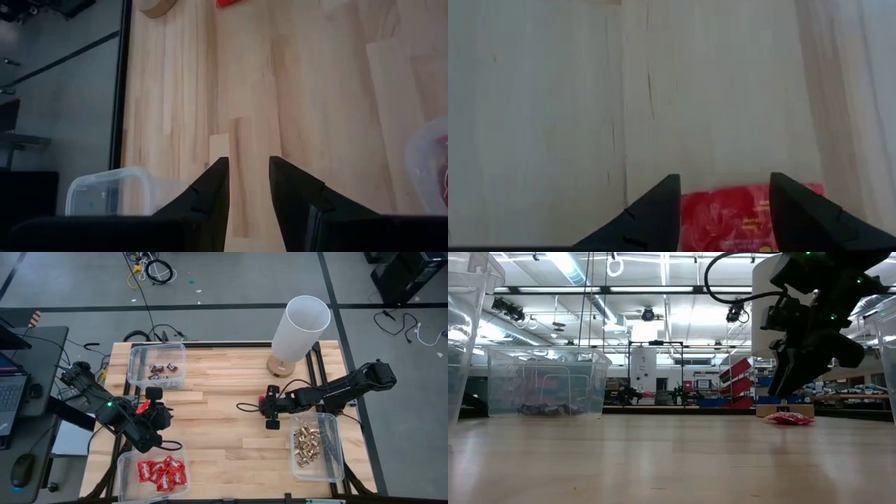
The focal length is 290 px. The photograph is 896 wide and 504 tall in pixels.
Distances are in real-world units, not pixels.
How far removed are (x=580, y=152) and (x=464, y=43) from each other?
3.12 inches

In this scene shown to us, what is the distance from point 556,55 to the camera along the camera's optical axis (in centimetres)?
15.7

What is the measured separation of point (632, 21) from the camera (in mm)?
167

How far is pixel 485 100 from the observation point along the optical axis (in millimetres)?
147

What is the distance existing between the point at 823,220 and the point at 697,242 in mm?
80

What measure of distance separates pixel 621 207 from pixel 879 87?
180mm

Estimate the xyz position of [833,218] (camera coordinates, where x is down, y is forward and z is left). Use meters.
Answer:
(0.022, 0.065, -0.038)

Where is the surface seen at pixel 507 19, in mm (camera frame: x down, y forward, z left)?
(-55, 157, 85)

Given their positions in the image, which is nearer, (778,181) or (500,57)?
(778,181)

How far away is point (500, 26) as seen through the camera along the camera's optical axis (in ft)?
0.511

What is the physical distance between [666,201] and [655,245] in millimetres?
15

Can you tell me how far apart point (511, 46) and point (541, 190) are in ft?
0.246

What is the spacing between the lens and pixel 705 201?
14.1 cm

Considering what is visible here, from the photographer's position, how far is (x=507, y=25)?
0.156 m

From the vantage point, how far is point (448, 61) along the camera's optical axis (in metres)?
0.149

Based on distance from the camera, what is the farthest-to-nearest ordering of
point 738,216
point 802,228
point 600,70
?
point 600,70 → point 738,216 → point 802,228

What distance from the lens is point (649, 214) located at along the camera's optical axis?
7.2 cm

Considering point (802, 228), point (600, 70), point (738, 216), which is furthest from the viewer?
point (600, 70)

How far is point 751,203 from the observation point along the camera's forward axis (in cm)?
14.0

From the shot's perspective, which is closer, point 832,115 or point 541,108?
point 541,108

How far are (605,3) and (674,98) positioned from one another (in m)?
0.066

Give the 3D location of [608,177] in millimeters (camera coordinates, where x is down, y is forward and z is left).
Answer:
(26, 147, 32)
